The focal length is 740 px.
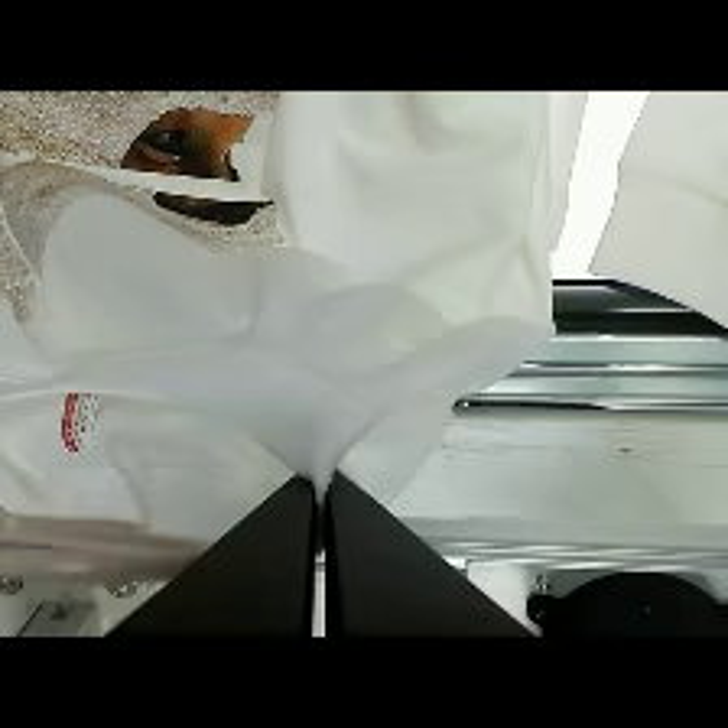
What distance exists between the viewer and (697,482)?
1.297ft

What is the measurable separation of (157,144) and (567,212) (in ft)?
0.669

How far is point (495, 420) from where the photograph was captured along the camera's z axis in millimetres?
399

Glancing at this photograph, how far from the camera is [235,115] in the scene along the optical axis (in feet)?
1.181

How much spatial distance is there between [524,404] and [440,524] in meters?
0.084

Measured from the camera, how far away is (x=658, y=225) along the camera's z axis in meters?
0.359

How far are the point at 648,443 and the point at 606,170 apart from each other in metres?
0.142

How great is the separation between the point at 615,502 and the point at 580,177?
0.173 m

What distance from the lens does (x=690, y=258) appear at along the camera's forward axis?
36.2 cm

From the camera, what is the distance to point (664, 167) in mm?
350

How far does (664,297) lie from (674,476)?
9.7cm

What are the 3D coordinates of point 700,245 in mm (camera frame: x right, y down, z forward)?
(184, -76, 360)

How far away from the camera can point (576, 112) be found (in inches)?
13.44

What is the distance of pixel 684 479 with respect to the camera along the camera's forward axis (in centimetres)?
39.6

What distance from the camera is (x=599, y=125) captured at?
1.137 feet

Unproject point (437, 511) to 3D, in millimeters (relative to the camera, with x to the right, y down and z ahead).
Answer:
(68, 62, 421)

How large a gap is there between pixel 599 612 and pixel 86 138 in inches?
14.05

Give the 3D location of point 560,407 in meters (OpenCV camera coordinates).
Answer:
(0.128, 0.003, 0.392)
